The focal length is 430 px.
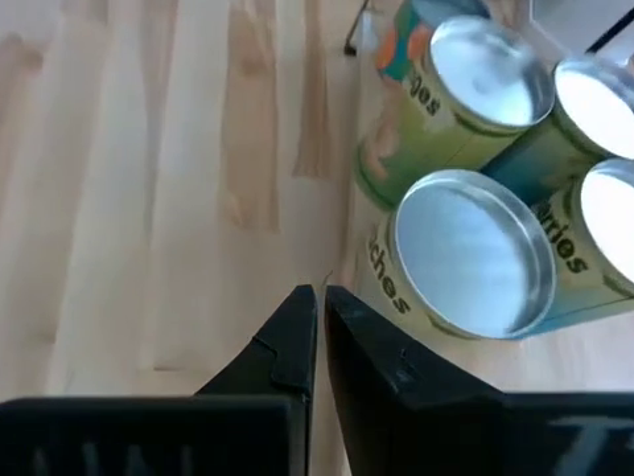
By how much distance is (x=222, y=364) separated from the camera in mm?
251

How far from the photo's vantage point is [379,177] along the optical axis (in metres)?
0.26

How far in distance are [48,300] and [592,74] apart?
325 millimetres

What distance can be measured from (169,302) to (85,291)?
4.9 cm

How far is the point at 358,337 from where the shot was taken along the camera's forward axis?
0.08 meters

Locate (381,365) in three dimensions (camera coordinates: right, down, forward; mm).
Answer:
(10, 20, 67)

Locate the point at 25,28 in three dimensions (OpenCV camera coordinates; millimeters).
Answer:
(-217, -157, 304)

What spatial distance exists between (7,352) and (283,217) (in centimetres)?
18.2

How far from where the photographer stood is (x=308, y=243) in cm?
29.9

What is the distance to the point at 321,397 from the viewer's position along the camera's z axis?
0.26 meters

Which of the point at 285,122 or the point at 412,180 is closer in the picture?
the point at 412,180

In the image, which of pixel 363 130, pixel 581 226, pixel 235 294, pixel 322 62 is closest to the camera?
pixel 581 226

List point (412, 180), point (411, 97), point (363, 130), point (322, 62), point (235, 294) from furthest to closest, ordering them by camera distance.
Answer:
point (322, 62)
point (363, 130)
point (235, 294)
point (412, 180)
point (411, 97)

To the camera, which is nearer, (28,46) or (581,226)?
(581,226)

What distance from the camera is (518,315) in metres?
0.19

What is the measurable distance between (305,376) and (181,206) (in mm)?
240

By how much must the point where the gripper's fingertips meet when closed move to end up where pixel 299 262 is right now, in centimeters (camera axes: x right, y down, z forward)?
(-1.5, -0.2, 18.2)

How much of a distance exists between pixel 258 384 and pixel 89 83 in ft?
1.04

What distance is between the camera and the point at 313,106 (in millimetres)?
351

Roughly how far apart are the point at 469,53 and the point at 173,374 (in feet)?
0.75

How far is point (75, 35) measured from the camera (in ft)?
1.03

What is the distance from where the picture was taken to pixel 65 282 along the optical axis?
24.3 centimetres

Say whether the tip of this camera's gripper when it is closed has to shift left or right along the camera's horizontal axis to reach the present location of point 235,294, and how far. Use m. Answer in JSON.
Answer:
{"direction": "left", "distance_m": 0.054}

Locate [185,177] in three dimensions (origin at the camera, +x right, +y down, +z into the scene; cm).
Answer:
(-9.1, -4.2, 29.3)

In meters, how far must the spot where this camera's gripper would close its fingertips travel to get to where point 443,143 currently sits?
0.14

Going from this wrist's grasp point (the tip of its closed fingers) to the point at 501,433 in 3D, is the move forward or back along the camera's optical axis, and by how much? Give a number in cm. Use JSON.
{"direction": "back", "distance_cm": 7.4}
